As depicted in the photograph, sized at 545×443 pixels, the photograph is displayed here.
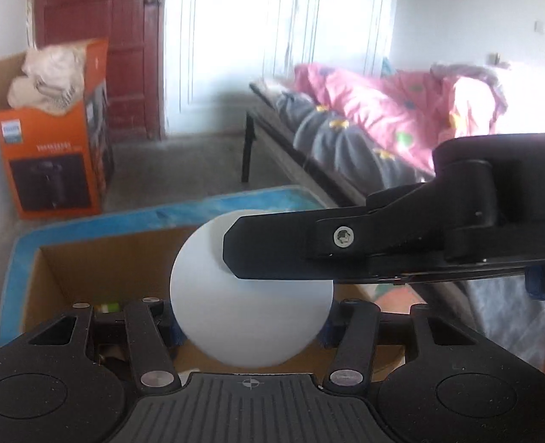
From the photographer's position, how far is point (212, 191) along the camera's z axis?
1458mm

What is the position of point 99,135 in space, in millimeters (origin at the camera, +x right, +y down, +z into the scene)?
(-733, -362, 1188)

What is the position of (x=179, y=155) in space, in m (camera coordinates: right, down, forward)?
(-0.528, -0.374, 1.743)

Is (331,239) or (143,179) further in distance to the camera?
(143,179)

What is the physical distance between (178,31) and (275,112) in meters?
0.995

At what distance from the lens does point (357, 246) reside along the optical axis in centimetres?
7.4

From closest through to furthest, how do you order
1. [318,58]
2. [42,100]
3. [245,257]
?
[245,257] < [42,100] < [318,58]

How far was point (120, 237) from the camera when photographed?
0.957 feet

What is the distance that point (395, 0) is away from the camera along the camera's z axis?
184.2 cm

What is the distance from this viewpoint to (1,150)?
903 mm

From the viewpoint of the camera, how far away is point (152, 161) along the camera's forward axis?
5.385 feet

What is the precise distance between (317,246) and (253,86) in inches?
52.44

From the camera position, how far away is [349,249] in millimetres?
75

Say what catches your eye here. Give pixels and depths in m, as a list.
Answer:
- white jar (247, 314): 0.102 m
- open cardboard box (102, 267): 0.299 m

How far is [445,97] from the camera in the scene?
2.310 feet

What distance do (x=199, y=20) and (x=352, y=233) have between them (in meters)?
1.907

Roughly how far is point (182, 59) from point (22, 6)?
1044 millimetres

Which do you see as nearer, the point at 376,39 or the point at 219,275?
the point at 219,275
